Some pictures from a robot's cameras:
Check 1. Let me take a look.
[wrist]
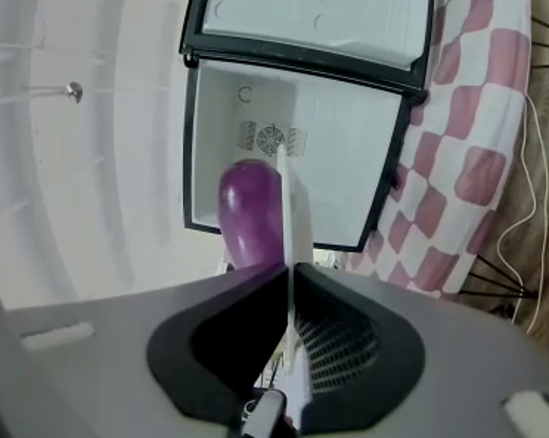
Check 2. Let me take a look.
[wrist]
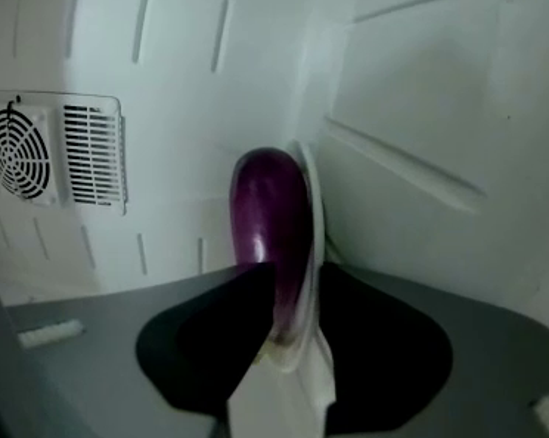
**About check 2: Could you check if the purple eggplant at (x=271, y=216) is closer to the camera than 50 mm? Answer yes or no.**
no

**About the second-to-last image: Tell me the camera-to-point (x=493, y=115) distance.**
212 mm

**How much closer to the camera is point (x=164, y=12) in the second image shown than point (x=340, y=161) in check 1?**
572 mm

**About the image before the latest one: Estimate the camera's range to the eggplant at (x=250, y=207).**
126 mm

